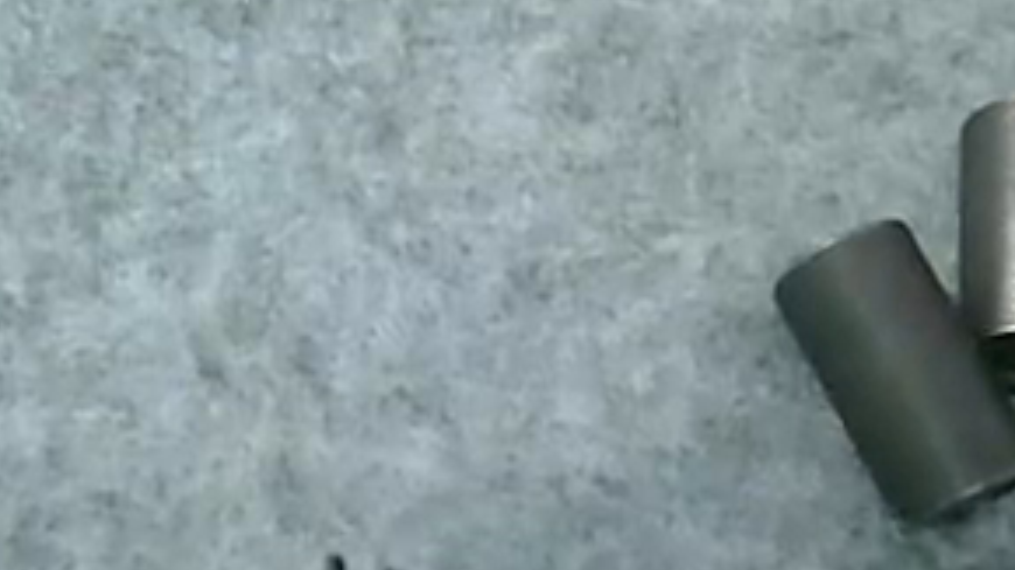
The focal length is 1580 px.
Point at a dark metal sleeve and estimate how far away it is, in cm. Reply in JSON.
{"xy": [943, 445], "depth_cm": 16.5}
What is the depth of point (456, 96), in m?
0.19
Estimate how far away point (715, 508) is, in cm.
18.0
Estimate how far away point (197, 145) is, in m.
0.19
